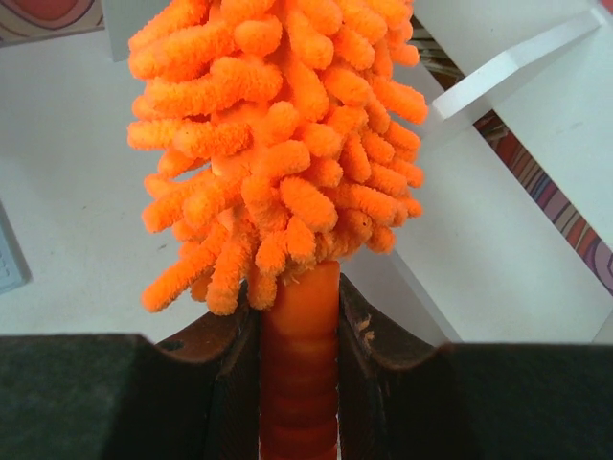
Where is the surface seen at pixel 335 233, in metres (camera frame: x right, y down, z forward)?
(0.008, 0.000, 0.105)

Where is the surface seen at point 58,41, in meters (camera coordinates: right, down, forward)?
(-0.328, -0.256, 0.500)

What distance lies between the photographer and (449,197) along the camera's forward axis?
278 millimetres

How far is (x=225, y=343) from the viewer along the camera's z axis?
0.249ft

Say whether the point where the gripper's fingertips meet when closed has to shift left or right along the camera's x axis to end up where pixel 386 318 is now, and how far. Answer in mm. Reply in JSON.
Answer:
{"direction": "right", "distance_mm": 22}

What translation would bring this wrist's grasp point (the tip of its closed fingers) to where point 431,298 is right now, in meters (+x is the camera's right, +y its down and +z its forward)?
(0.082, 0.024, 0.091)

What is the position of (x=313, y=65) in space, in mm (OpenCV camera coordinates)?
(2, -41, 92)

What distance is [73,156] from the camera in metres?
0.45

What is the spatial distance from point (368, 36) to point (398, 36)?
0.77 inches

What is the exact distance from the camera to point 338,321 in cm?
10.7

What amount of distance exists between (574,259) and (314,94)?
0.987 ft

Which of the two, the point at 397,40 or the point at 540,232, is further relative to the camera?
the point at 540,232

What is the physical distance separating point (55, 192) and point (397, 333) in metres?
0.46

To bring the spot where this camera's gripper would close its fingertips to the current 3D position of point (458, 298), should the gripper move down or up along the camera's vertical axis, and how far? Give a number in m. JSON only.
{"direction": "down", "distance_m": 0.025}

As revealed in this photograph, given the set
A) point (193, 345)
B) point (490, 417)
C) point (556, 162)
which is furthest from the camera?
point (556, 162)

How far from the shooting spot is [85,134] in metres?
0.46

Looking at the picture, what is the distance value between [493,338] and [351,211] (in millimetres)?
192

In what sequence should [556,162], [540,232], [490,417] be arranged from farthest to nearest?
[540,232] > [556,162] > [490,417]

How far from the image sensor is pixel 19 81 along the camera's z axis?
462 mm

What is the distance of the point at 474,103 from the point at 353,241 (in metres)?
0.12

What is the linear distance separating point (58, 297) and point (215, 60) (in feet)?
1.29

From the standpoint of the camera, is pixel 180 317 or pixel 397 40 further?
pixel 180 317

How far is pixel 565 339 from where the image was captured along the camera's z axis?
0.26 metres

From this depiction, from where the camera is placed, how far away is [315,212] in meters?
0.09

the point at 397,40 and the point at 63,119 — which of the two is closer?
the point at 397,40

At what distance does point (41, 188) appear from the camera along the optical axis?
42.3cm

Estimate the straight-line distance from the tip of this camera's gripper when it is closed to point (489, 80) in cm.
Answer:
12.5
